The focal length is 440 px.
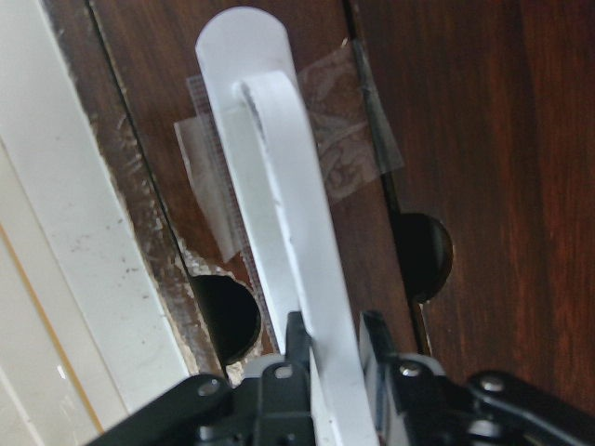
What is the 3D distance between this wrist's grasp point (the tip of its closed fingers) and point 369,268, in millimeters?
26

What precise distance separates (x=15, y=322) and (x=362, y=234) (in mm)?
127

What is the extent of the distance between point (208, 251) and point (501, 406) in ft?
0.331

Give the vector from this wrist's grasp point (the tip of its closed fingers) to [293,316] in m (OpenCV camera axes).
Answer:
(-0.015, -0.007, -0.014)

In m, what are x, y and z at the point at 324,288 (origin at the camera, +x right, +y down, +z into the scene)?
(0.006, 0.020, 0.130)

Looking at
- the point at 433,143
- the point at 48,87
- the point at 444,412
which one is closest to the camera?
the point at 444,412

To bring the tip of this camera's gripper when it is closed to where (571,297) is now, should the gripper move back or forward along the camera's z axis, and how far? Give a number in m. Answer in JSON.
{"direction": "forward", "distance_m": 0.033}

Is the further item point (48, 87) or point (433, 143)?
point (433, 143)

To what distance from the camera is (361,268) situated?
16.8 centimetres

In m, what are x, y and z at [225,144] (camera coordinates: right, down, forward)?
(-0.025, -0.025, 0.139)

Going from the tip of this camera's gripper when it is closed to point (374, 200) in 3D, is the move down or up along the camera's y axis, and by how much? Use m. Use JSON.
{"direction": "up", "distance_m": 0.047}

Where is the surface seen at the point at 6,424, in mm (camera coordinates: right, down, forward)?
(-109, 74, 158)

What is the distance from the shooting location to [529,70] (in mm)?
164

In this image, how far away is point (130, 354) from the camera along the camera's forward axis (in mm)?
162

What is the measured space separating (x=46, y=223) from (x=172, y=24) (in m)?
0.078

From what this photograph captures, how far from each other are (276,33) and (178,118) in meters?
0.041

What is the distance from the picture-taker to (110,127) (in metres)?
0.138

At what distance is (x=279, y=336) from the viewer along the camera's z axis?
0.529 feet

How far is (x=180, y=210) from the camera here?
148 millimetres

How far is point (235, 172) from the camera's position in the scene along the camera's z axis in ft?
0.463

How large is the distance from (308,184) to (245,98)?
3.3 centimetres

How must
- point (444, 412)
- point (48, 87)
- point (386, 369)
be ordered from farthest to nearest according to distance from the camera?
point (48, 87)
point (386, 369)
point (444, 412)

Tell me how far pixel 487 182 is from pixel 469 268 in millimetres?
36

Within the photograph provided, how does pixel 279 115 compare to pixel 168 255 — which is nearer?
pixel 279 115

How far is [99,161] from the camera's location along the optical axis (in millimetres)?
143

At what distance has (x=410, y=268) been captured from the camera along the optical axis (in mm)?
173
